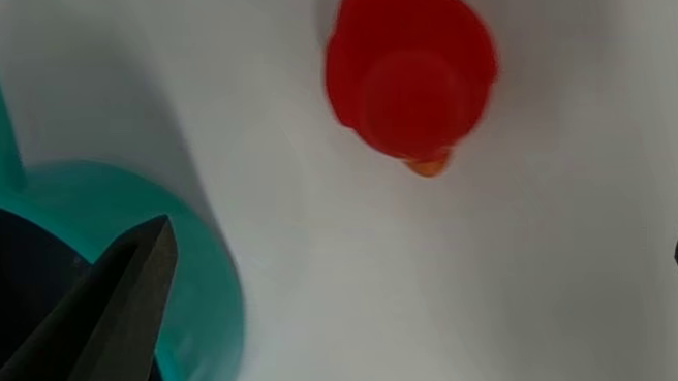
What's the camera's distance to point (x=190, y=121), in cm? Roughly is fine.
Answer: It's 22 cm away.
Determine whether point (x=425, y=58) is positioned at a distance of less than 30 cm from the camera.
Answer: yes
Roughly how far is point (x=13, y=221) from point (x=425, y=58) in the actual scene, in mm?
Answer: It's about 150 mm.
